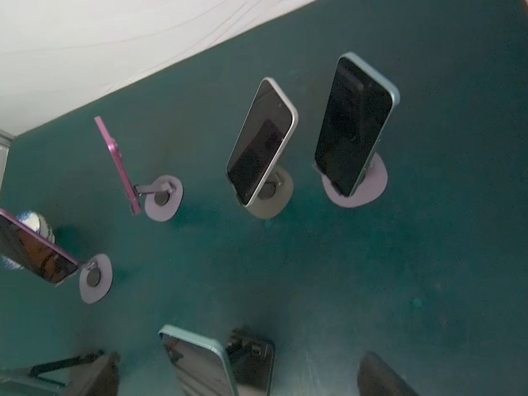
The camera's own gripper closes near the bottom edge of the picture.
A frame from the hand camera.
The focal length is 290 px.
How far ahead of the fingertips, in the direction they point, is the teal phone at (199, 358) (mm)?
118 millimetres.
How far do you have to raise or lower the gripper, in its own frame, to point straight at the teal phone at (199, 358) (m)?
Down by 0.147 metres.
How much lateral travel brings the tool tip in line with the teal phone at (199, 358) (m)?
Left by 0.033 metres.
